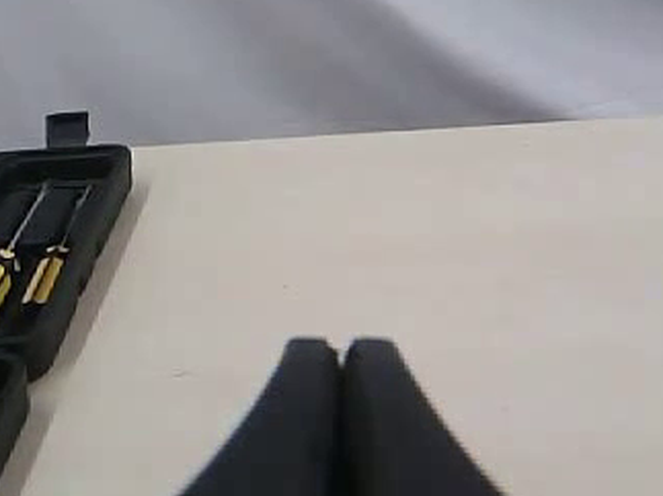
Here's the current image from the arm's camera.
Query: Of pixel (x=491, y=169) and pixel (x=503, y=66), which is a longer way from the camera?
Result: pixel (x=503, y=66)
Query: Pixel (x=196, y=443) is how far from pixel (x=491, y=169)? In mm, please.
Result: 271
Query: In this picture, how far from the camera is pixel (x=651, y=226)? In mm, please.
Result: 538
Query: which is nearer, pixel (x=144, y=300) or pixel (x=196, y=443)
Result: pixel (x=196, y=443)
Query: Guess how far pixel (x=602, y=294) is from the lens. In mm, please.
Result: 488
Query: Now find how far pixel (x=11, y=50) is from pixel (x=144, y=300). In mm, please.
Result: 525
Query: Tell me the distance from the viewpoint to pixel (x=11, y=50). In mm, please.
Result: 959
